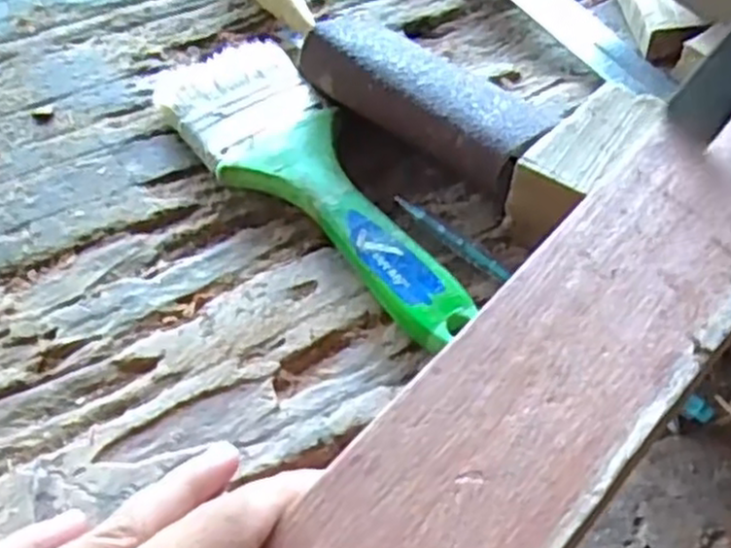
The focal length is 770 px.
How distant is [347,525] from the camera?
183mm

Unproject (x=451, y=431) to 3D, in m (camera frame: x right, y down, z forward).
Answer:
(0.022, 0.040, 0.195)

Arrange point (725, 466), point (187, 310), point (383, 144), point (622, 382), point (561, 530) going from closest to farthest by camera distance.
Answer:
point (561, 530) → point (622, 382) → point (725, 466) → point (187, 310) → point (383, 144)

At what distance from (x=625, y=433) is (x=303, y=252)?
0.15 metres

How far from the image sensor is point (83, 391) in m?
0.27

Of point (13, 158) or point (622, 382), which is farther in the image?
point (13, 158)

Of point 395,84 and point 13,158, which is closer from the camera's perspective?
point 395,84

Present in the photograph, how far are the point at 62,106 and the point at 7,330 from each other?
119 mm

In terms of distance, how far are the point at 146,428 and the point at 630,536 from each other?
16.0cm

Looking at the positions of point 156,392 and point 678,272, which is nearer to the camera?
point 678,272

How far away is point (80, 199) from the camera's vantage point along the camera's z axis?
0.32 metres

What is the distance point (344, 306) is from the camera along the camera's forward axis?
289mm

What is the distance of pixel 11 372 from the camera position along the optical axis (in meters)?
0.28

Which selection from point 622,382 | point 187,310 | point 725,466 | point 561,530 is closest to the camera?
point 561,530

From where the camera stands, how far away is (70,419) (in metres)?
0.27

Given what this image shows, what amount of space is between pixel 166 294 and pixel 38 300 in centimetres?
4.9

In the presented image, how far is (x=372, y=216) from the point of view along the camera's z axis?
0.975 feet

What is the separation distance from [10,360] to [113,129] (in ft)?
0.39

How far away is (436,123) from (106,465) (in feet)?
0.56

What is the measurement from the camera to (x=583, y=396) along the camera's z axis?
0.20 metres

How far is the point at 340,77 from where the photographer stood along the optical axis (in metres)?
0.32

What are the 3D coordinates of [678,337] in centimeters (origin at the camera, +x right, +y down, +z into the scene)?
(8.3, 1.7, 20.6)

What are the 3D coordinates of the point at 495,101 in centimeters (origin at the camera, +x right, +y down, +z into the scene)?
(5.1, -6.7, 30.2)
